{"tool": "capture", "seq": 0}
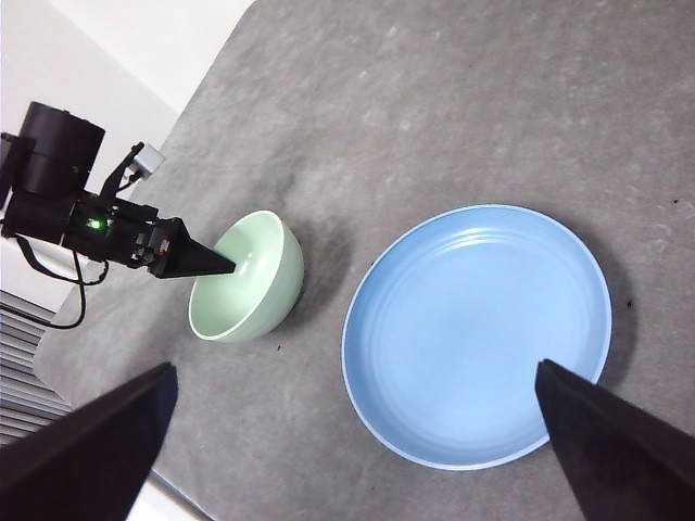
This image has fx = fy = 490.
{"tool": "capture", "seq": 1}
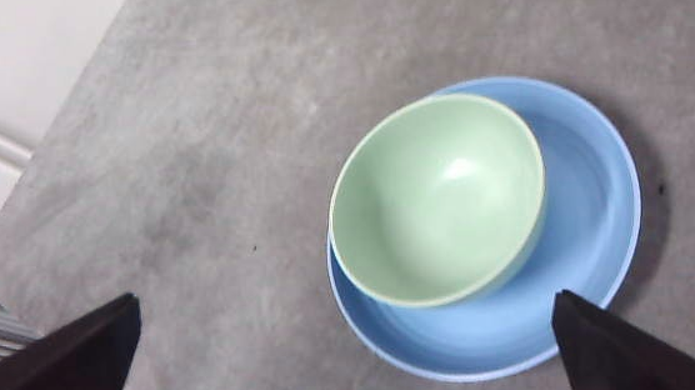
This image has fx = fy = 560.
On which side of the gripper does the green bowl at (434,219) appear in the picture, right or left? right
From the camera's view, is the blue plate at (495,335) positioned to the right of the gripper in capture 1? yep
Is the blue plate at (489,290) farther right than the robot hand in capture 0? yep
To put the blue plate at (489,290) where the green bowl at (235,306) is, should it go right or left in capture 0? left
